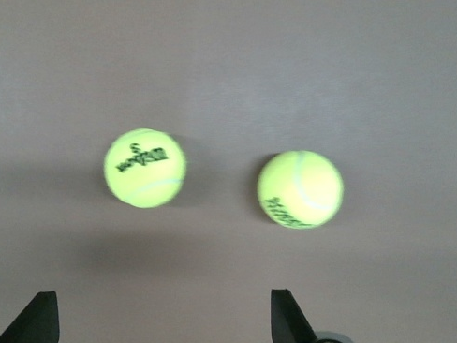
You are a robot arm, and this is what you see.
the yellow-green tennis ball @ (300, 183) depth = 28.6 cm
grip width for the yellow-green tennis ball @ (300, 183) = 6.9 cm
